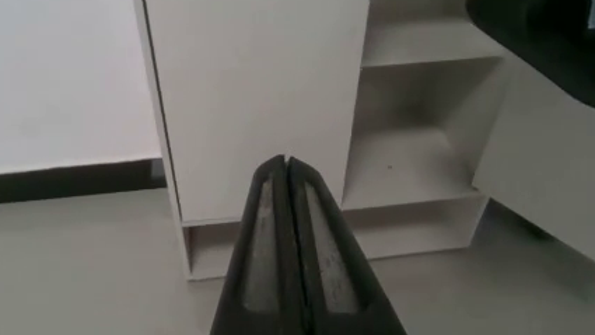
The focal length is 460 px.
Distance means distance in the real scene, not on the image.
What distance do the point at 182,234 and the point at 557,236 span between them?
0.447 meters

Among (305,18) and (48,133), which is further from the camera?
(48,133)

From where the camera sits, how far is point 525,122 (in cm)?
54.3

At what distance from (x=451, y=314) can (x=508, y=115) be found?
270mm

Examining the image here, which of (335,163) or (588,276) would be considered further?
(588,276)

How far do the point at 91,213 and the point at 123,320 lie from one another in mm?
207

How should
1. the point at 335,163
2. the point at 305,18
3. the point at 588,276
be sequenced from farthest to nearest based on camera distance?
the point at 588,276
the point at 335,163
the point at 305,18

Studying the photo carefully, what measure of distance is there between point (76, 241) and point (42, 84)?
0.774 ft

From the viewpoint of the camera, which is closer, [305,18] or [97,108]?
[305,18]

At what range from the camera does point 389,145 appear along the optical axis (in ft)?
2.290

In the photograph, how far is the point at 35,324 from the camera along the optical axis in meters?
0.560

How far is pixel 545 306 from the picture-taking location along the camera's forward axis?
652 millimetres

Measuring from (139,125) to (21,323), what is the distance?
1.068ft

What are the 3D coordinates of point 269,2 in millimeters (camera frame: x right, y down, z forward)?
(-26, -146, 412)

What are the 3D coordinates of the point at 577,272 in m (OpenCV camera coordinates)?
(0.403, 0.153, 0.698)

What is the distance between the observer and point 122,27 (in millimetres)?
608

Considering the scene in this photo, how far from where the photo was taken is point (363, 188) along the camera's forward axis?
2.070ft

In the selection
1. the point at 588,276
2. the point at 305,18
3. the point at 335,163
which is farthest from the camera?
the point at 588,276

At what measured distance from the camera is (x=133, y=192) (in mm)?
736

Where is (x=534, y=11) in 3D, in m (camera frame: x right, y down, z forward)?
(0.149, -0.099, 0.313)

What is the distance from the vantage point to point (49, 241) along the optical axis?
658 mm

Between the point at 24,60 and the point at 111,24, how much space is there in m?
0.133

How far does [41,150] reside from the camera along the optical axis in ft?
2.226
